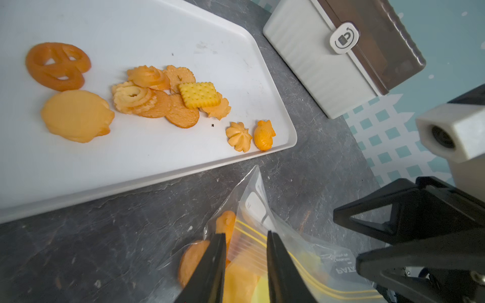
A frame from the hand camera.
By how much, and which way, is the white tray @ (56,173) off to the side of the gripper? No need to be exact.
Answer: My estimate is 5 inches left.
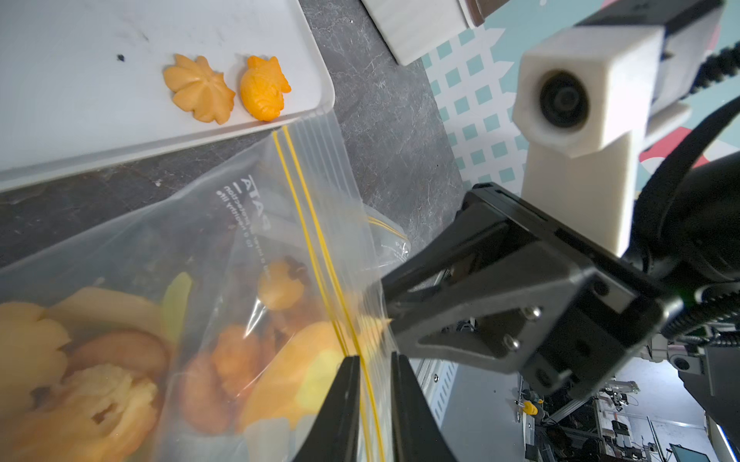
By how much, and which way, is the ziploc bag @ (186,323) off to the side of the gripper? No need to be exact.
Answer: My estimate is 4 inches left.
